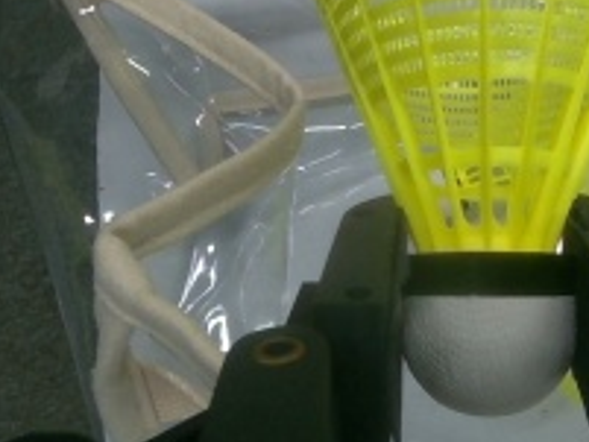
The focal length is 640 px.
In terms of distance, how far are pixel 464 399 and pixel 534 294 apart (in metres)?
0.02

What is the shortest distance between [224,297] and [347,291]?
0.21 metres

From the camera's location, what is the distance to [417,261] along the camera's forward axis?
0.295 feet

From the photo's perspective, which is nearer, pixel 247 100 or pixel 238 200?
pixel 238 200

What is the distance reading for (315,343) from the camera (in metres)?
0.07

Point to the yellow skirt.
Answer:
[487, 21]

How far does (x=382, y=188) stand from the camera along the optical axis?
0.30m

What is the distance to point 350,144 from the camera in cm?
30.1

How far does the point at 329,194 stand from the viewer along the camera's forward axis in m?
0.30

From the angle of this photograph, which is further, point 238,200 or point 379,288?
point 238,200

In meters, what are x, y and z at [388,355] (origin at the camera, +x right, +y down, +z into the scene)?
(0.012, 0.016, 0.076)

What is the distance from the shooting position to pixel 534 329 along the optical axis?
85 millimetres

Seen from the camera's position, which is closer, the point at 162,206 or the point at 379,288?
the point at 379,288

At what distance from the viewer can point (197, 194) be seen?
0.442 feet

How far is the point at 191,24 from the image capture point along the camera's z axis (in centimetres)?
17.6

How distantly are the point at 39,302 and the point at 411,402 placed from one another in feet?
2.78

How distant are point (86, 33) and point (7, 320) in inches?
33.57

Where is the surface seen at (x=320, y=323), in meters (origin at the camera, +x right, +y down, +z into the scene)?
(0.003, 0.012, 0.077)
